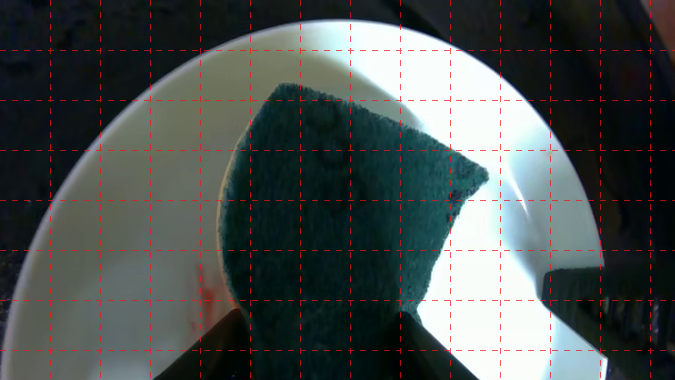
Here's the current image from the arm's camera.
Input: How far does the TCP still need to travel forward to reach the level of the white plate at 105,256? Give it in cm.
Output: For the fingertips to be even with the white plate at 105,256, the arm must advance 1.3 cm.
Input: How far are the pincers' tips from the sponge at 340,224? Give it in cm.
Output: Measured at the fingertips, my distance to the sponge at 340,224 is 3.2 cm.
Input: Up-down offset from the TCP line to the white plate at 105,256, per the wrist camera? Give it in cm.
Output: Aligning the fingers with the white plate at 105,256, as seen in the wrist camera, takes a vertical move of 1.4 cm up.
